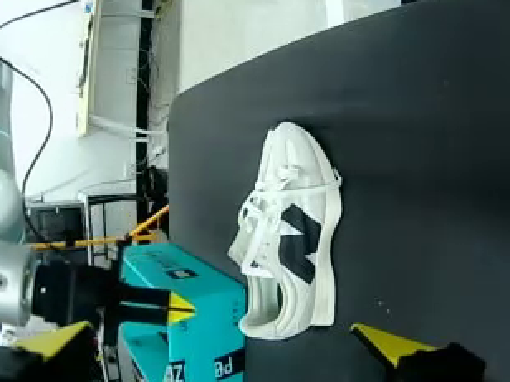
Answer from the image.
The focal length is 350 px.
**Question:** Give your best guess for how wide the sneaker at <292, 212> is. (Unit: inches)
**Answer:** 4.8 inches.

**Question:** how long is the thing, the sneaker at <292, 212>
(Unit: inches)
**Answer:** 10.9 inches.

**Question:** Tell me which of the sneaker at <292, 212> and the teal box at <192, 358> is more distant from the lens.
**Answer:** The teal box.

